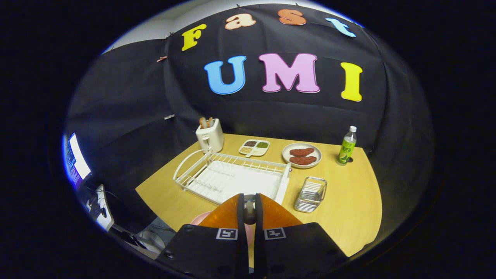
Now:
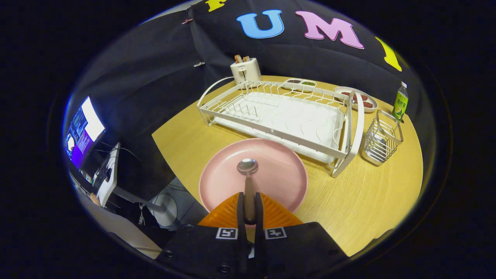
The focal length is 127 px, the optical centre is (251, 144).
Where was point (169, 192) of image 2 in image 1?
[153, 230]
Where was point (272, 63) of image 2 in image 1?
[233, 122]
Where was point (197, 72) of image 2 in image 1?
[168, 124]
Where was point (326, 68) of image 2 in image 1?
[280, 123]
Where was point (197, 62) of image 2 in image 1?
[167, 115]
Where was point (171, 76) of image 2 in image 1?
[146, 128]
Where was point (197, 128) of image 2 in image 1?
[174, 191]
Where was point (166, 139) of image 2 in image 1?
[151, 197]
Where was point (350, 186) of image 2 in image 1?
hidden
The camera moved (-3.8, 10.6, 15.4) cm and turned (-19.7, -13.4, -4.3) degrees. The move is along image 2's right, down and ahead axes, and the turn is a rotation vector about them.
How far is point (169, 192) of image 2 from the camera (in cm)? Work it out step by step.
In image 1: (153, 230)
Lens distortion: too large to triangulate
Estimated depth ≈ 111.1 cm
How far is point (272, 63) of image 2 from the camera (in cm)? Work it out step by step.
In image 1: (233, 122)
Lens distortion: too large to triangulate
Estimated depth ≈ 66.4 cm
